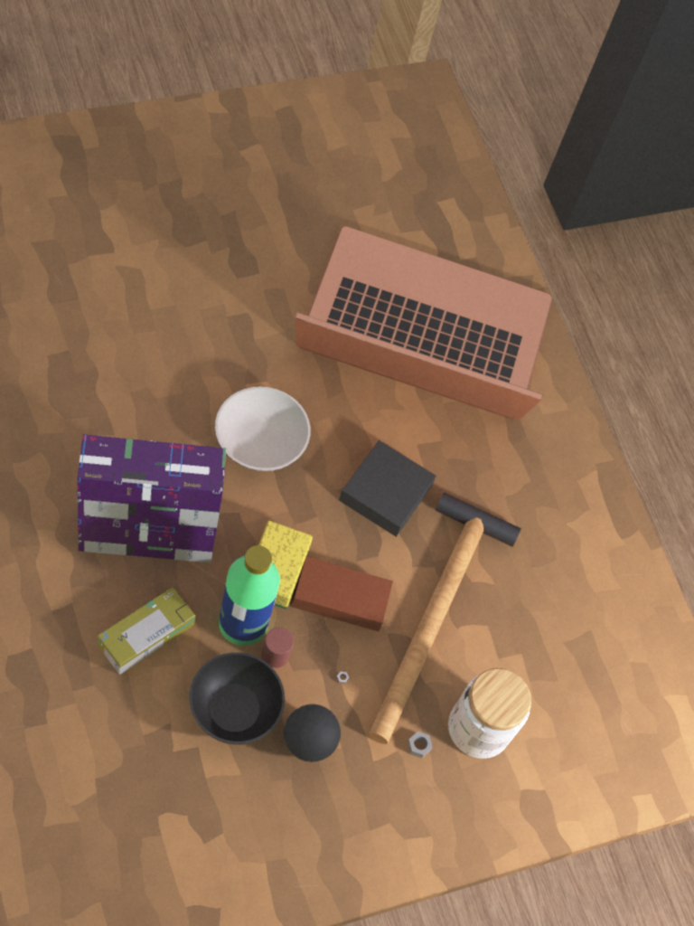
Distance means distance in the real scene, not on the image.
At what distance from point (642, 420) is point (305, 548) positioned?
1232 mm

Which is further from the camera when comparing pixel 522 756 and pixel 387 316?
pixel 387 316

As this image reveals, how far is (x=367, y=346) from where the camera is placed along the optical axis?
6.112ft

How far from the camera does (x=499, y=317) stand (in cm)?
209.5

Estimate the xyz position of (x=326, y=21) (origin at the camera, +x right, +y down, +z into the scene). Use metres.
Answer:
(-0.044, -0.963, 3.272)

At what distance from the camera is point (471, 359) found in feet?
6.738

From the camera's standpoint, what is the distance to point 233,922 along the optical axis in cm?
166.6

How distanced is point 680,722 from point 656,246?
4.881 feet

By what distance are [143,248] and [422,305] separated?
0.395 metres

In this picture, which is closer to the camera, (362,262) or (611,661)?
(611,661)

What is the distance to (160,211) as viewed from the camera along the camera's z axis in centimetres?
210.9

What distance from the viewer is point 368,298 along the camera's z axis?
207.5 cm

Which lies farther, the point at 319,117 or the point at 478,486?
the point at 319,117

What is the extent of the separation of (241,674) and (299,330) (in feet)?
1.448

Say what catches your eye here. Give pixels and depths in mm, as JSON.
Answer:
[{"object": "block", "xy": [342, 594], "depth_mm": 1841}, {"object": "box", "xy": [148, 497], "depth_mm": 1714}]

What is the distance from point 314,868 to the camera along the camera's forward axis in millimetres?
1708

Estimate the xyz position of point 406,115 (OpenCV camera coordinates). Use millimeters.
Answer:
(89, -524, 2260)

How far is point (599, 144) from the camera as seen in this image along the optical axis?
2.867 metres
